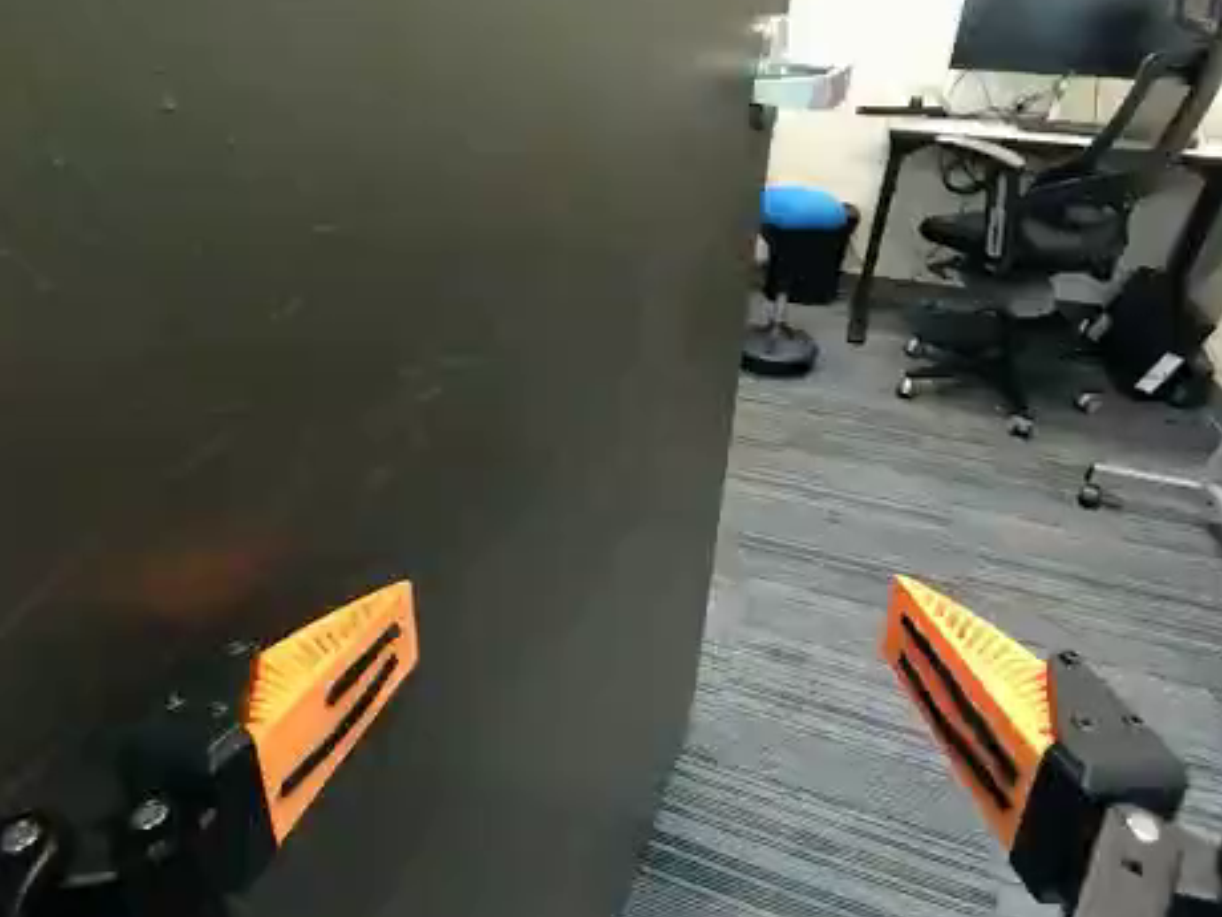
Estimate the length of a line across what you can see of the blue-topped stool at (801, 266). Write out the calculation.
Physical size ≈ 62.3 cm
Edge pixels: (787, 375), (812, 190)
Size in pixels = √((812 − 787)² + (375 − 190)²) = 187 px
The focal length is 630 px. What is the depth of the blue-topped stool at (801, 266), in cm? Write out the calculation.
Distance from the camera = focal length × physical size / size in pixels = 630 × 62.3 / 187 = 209.9 cm
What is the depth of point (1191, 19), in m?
1.487
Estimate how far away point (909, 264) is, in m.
2.859
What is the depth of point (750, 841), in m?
0.969
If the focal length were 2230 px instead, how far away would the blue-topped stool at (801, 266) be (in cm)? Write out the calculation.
Distance from the camera = focal length × physical size / size in pixels = 2230 × 62.3 / 187 = 742.9 cm
